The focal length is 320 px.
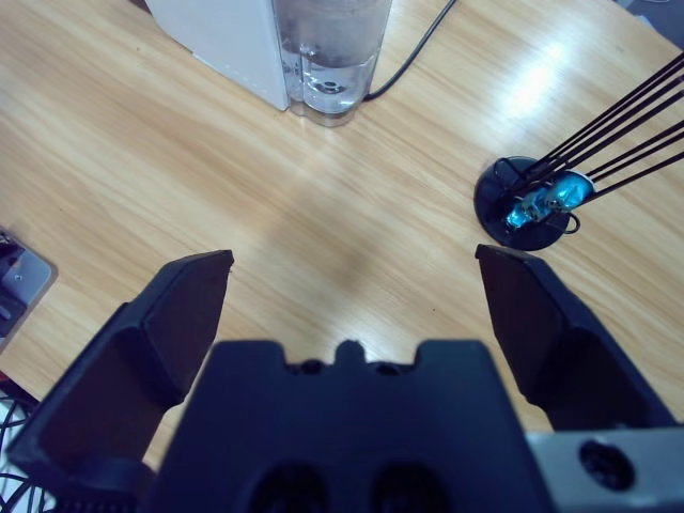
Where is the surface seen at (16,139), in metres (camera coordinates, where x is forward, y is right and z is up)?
(0.327, -0.361, 0.142)

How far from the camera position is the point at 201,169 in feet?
1.115

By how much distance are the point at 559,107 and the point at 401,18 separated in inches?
8.81

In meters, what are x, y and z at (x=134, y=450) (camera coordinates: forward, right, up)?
(0.073, -0.050, -0.042)

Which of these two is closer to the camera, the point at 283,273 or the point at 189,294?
the point at 189,294

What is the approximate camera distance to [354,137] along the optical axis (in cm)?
36.1

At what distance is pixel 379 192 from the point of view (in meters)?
0.353

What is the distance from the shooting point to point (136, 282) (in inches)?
12.46

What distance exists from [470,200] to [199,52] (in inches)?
13.47

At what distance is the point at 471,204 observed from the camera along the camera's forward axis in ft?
1.184

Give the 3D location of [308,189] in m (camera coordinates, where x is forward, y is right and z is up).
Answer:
(0.347, -0.046, 0.089)

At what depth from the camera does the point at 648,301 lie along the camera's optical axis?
1.185ft

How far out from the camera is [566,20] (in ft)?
1.341

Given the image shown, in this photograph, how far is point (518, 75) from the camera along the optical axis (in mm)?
390

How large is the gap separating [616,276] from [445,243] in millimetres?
205

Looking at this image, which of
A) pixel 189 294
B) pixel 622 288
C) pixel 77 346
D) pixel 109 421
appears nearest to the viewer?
pixel 109 421

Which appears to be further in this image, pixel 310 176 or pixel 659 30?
pixel 659 30

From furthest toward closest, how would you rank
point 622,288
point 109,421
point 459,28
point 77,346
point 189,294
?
point 459,28
point 622,288
point 77,346
point 189,294
point 109,421

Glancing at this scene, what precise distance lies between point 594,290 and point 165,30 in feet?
1.851

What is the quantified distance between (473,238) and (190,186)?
0.313m

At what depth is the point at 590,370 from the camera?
0.227 feet

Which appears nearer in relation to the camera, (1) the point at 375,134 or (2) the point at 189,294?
(2) the point at 189,294

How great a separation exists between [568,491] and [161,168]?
0.398m
